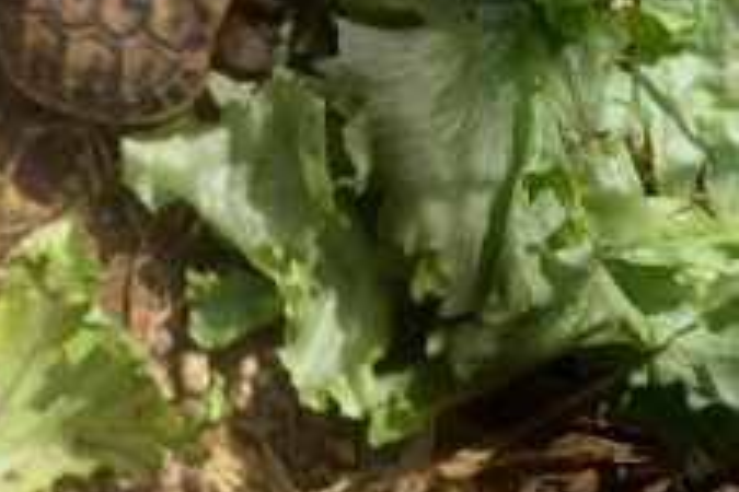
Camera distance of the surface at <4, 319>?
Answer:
about 661 millimetres
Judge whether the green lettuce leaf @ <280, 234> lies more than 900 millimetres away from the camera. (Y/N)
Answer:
N
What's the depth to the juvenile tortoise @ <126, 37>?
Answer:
about 665 millimetres
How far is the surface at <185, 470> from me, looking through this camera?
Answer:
about 681 millimetres
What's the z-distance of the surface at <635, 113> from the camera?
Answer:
about 682 millimetres
